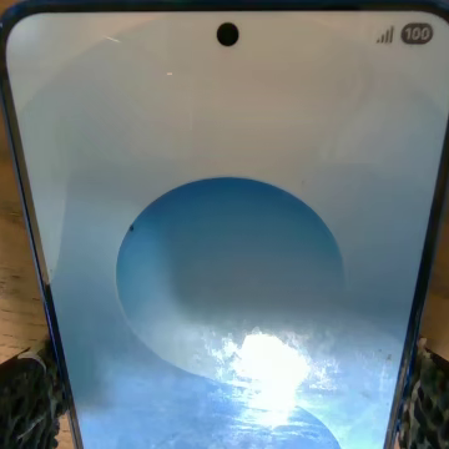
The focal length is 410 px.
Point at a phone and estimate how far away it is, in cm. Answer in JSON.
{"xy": [233, 130], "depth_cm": 7.0}
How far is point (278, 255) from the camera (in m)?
0.078
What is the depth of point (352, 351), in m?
0.086
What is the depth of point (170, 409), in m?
0.092
